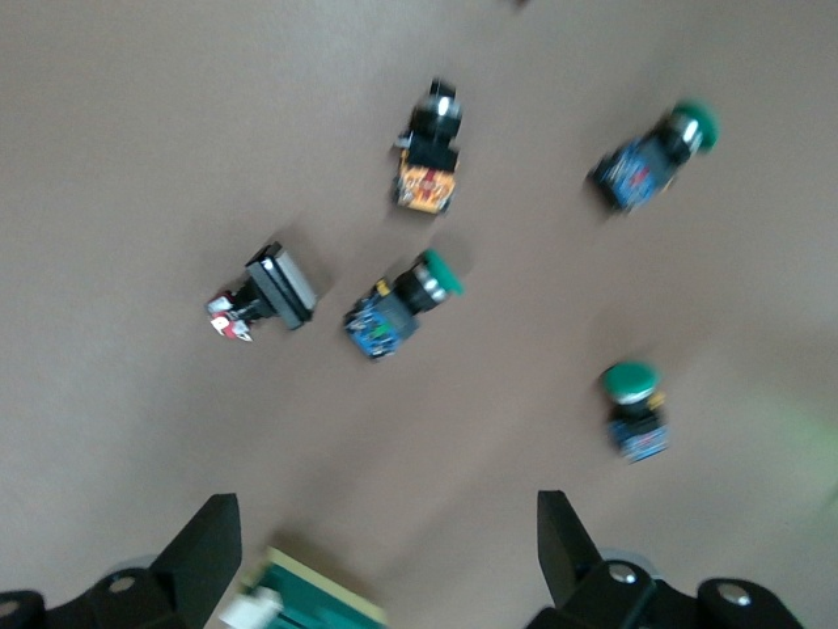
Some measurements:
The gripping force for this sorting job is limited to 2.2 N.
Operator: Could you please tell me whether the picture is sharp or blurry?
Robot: Somewhat blurry
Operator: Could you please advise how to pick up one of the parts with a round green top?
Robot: Grip it gently around the sides of its body and avoid pressing down on the green top.
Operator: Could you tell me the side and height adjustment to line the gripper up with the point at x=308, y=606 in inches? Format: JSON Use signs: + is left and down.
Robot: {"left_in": 2.9, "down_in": 7.2}
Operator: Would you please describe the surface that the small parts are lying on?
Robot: They are lying on a plain, smooth, greyish-beige surface.
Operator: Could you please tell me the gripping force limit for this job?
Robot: The gripping force limit is 2.2 N.
